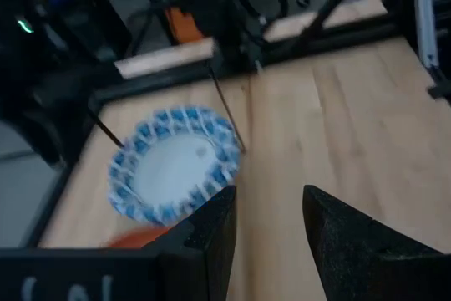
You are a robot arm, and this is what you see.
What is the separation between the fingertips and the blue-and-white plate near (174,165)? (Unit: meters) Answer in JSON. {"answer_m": 0.330}
